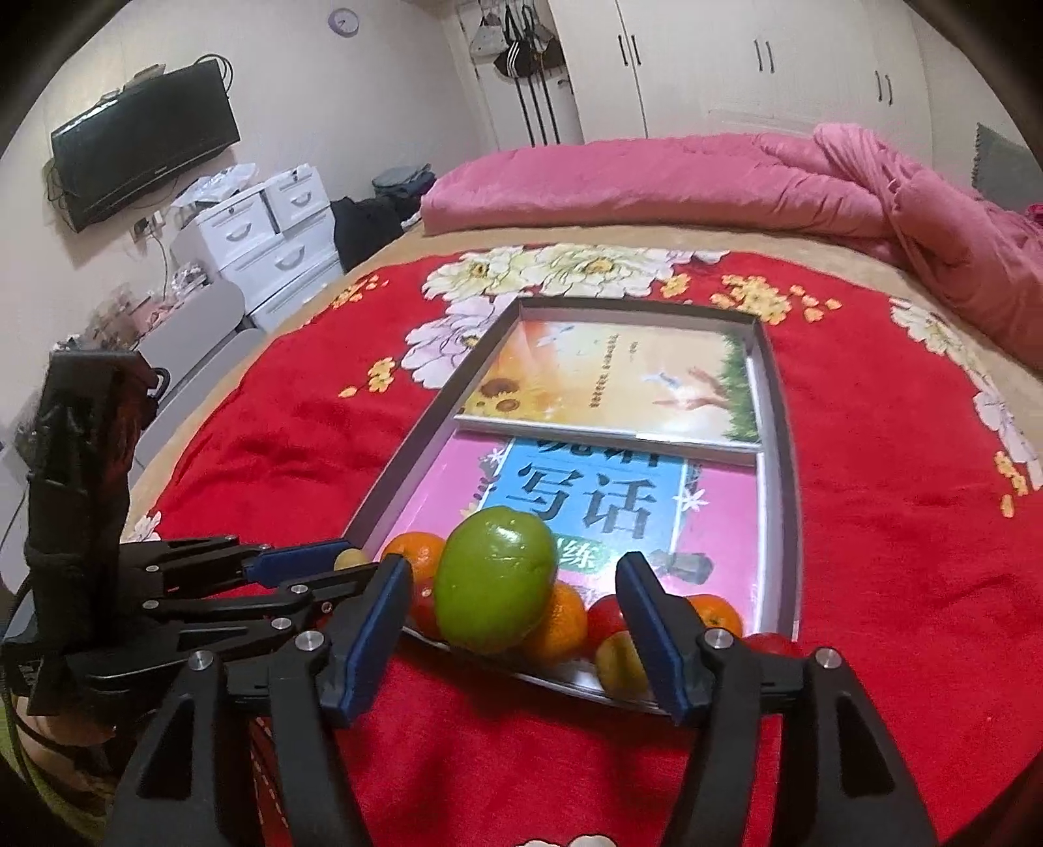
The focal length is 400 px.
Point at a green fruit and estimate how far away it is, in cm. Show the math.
Position in the image: (497, 571)
Opposite edges: (440, 563), (548, 598)
Span in pixels = sqrt((548 - 440)^2 + (598 - 563)^2) = 114 px
Physical span ≈ 3.9 cm
Distance = focal length * physical span / span in pixels = 400 * 3.9 / 114 = 13.7 cm
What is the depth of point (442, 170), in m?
2.256
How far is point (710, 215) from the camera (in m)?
0.505
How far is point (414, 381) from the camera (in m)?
0.331
